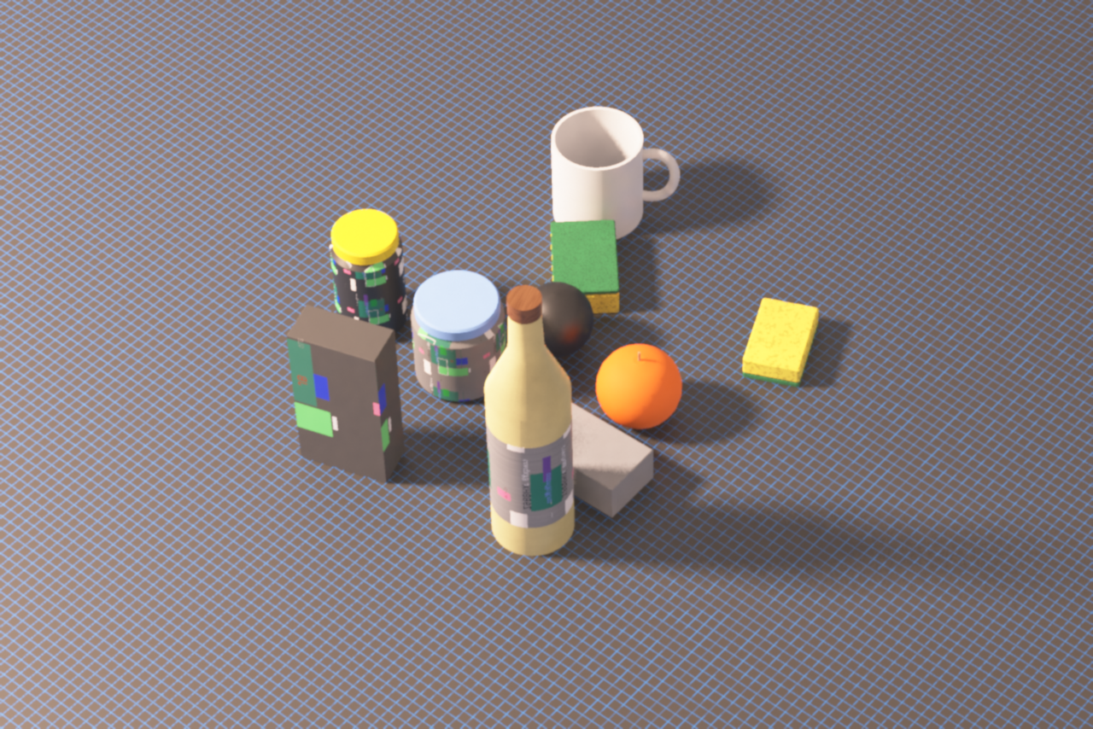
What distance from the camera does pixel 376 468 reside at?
289.6cm

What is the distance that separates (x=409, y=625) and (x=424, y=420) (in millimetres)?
245

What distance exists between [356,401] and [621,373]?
0.252 meters

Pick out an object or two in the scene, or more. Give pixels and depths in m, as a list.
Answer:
- ball (565, 317): 2.959 m
- box (346, 393): 2.833 m

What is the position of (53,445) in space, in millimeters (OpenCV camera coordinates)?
(-466, 76, 2949)

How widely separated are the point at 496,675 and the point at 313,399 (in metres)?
0.314

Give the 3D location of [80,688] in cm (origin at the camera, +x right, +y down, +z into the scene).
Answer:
(-41.1, 28.6, 275.5)

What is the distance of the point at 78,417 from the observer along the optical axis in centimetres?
297.1

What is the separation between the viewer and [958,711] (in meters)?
2.717

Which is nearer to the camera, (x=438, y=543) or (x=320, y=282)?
(x=438, y=543)

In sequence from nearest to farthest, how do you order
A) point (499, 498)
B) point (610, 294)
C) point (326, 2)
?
point (499, 498) → point (610, 294) → point (326, 2)

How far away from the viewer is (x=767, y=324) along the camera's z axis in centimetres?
299.8

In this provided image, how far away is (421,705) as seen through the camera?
2.734 m

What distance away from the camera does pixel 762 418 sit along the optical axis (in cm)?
295.1

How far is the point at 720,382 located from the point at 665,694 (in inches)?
14.68

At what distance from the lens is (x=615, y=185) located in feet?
10.046

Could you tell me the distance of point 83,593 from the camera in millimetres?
2827
